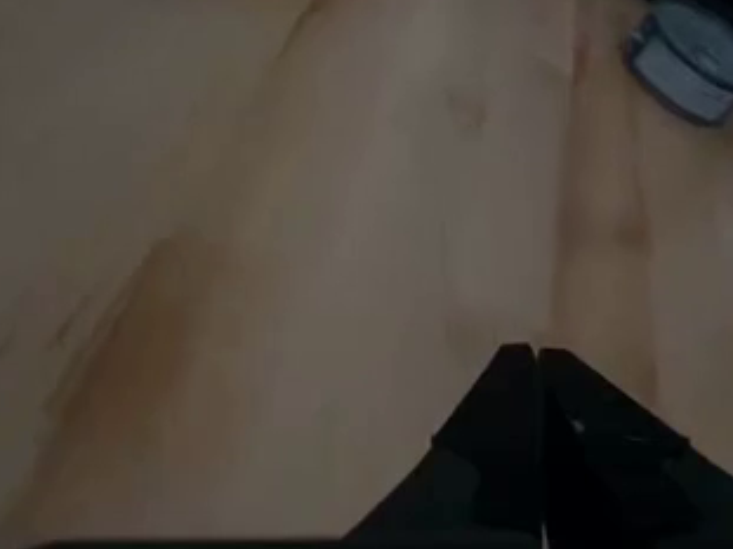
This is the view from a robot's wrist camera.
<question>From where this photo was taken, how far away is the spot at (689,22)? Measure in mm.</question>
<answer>Along the camera's viewing axis, the spot at (689,22) is 440 millimeters out.</answer>
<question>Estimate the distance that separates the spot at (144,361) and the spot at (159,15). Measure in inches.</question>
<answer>Between the spot at (144,361) and the spot at (159,15), the distance is 5.9 inches.</answer>
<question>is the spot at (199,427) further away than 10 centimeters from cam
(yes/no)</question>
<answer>Yes</answer>
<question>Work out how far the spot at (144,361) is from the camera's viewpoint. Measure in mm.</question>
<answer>The distance between the lens and the spot at (144,361) is 212 millimeters.</answer>
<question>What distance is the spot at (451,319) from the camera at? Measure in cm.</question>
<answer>In camera coordinates, the spot at (451,319) has a depth of 26.3 centimeters.</answer>
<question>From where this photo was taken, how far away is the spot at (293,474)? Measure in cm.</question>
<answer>From where the picture was taken, the spot at (293,474) is about 20.8 centimeters away.</answer>
